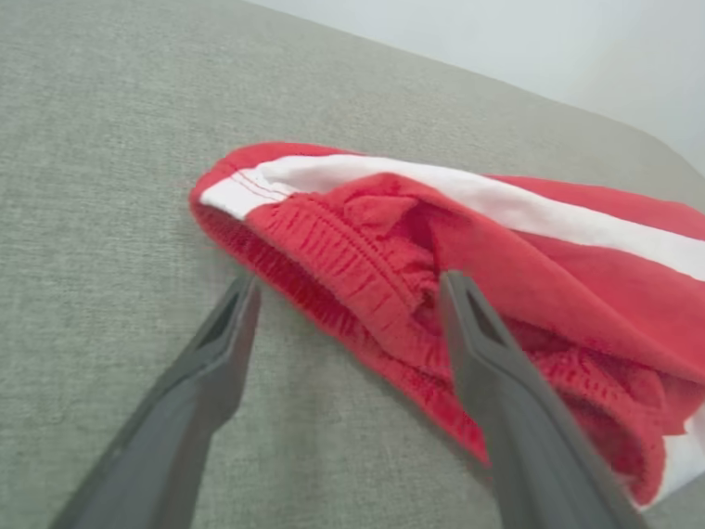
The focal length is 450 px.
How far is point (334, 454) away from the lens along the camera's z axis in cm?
14.5

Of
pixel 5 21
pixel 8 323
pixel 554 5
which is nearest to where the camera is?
pixel 8 323

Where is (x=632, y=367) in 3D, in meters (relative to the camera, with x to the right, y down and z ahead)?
(0.107, 0.039, 0.170)

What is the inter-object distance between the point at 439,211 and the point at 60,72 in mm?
177

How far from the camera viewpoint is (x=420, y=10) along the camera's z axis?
0.563m

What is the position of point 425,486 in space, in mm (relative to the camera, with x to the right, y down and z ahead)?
(25, 77, 153)

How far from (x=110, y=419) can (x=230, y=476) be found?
0.124 ft

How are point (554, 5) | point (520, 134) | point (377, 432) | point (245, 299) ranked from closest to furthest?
point (245, 299)
point (377, 432)
point (520, 134)
point (554, 5)

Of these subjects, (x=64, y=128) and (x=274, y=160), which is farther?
(x=64, y=128)

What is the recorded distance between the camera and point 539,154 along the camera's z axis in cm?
34.5

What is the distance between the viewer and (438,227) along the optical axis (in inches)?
5.88

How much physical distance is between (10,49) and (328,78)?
0.555 feet

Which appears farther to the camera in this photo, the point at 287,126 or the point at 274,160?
the point at 287,126

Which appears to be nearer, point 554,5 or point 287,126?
point 287,126

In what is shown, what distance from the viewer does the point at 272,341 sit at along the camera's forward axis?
15.7 cm

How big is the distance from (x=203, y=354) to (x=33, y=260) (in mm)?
94

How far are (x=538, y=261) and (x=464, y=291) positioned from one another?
0.208 ft

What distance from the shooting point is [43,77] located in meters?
0.188

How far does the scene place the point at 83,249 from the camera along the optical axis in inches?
5.83

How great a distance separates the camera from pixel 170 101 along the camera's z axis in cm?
21.0

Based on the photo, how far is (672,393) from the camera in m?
0.183

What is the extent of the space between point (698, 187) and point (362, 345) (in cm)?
51.4

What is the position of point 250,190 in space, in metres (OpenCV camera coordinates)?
(-0.032, -0.024, 0.143)
